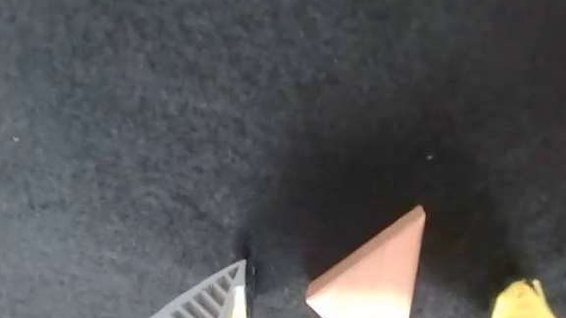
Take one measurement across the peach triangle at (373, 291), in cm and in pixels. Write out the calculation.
True span ≈ 2.5 cm
Endpoints: (312, 281), (412, 298)
Span in the image = √((412 − 312)² + (298 − 281)²) = 101 px
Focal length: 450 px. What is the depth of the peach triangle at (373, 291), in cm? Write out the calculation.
Distance = focal length × true span / span in the image = 450 × 2.5 / 101 = 11.1 cm
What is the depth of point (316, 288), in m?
0.113
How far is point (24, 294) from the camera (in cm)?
12.9
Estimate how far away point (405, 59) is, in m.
0.091
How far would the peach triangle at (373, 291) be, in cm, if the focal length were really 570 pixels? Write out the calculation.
Distance = focal length × true span / span in the image = 570 × 2.5 / 101 = 14.1 cm
